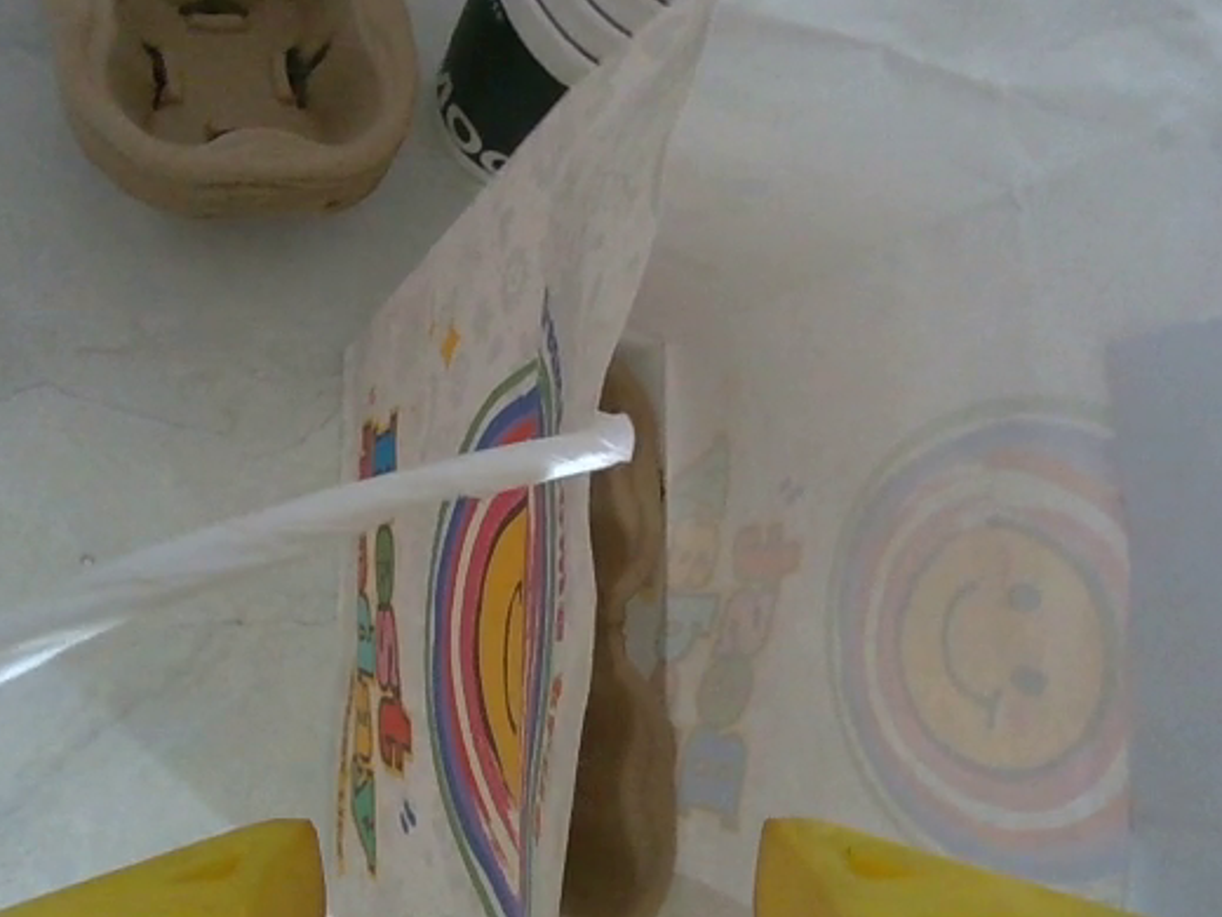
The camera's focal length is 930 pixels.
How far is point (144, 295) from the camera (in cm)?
32.2
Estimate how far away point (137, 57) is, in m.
0.284
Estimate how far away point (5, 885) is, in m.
0.291
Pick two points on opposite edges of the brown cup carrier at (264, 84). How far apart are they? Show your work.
Actual size ≈ 10.3 cm
Edges: (59, 84), (417, 84)
Size in pixels = 417 − 59 = 358 px
